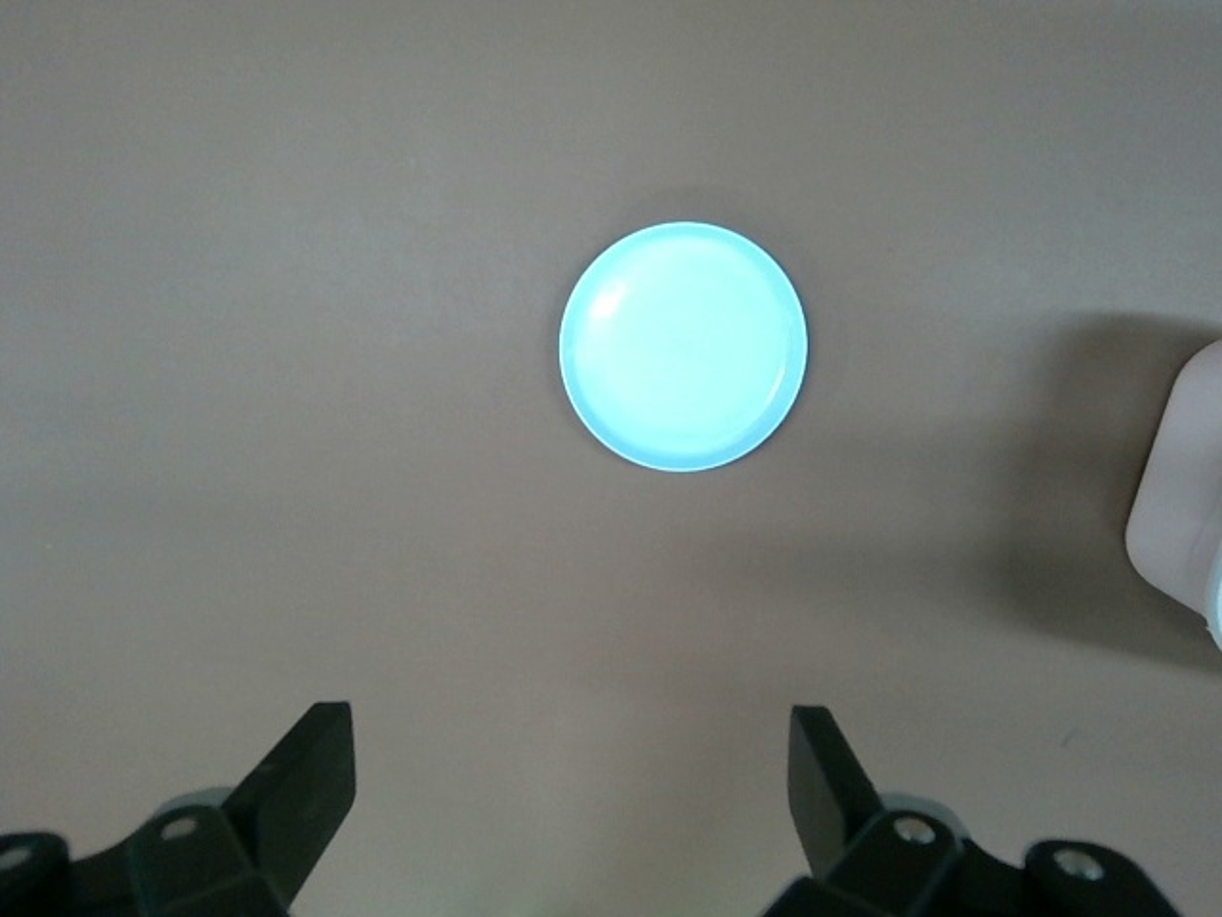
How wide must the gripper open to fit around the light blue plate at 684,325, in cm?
18.5
